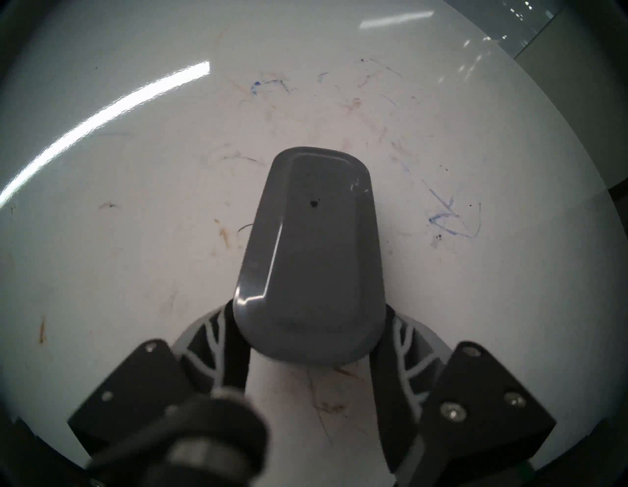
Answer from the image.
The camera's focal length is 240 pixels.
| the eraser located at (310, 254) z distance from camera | 9.5 cm |
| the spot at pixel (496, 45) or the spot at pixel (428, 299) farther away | The spot at pixel (496, 45) |
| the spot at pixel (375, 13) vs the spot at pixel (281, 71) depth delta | 10.4 cm |
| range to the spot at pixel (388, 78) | 24.2 cm |
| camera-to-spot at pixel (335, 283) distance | 9.1 cm |
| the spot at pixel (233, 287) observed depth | 13.2 cm |
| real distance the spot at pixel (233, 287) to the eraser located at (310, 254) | 6.1 cm |
